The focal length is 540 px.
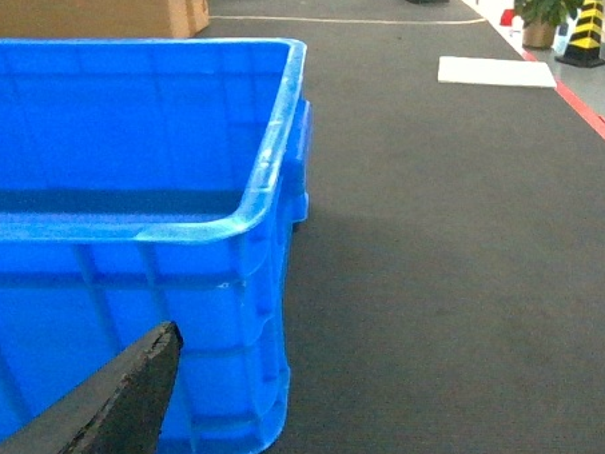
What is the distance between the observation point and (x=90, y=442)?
0.075 metres

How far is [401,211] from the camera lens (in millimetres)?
575

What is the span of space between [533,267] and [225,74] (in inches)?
13.48

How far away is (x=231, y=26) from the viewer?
4.484 feet

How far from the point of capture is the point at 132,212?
545 mm

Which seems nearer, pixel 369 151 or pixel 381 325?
pixel 381 325

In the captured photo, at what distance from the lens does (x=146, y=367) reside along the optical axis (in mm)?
91

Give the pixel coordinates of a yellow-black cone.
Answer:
[586, 23]

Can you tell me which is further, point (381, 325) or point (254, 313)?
point (381, 325)

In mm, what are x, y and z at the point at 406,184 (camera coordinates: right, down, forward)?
(124, -50, 629)

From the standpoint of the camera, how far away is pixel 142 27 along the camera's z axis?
3.777 ft

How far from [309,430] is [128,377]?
0.280 m

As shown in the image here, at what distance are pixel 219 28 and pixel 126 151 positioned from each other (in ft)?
2.939

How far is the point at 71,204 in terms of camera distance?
22.17 inches

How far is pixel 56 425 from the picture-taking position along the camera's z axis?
77mm

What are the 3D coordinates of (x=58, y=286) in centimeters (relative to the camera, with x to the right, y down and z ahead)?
(-11.2, 2.7, 25.5)

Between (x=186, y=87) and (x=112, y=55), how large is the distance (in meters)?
0.072

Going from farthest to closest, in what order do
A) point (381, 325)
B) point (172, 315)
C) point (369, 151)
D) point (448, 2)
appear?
point (448, 2), point (369, 151), point (381, 325), point (172, 315)
